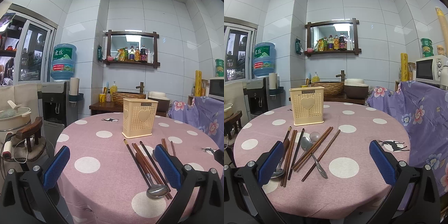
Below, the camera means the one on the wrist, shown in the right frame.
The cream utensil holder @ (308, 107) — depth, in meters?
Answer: 0.424 m from the camera.
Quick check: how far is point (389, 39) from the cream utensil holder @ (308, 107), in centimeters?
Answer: I get 148.9 cm.
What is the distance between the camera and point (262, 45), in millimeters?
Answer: It's about 751 mm away.
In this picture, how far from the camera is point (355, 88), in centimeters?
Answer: I'd say 91.3 cm.
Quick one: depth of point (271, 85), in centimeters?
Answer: I'd say 89.3 cm.
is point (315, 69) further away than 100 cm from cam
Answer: Yes
